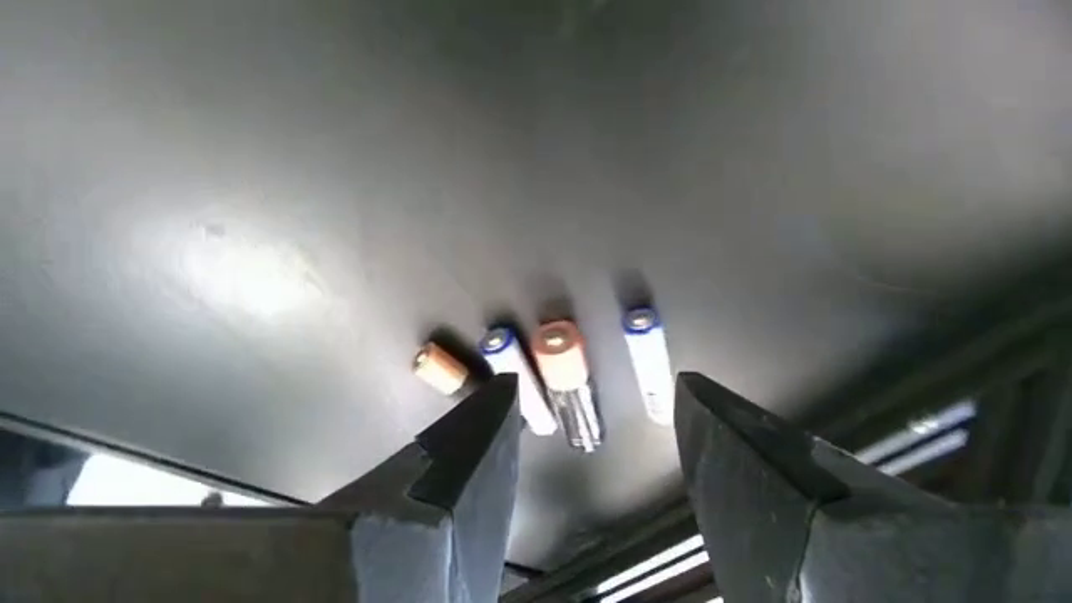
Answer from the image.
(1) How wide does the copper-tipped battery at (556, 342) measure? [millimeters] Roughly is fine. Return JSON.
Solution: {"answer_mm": 12}
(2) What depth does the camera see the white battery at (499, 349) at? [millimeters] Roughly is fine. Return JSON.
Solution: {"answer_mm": 152}
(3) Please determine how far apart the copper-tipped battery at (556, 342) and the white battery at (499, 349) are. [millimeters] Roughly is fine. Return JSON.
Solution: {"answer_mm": 16}
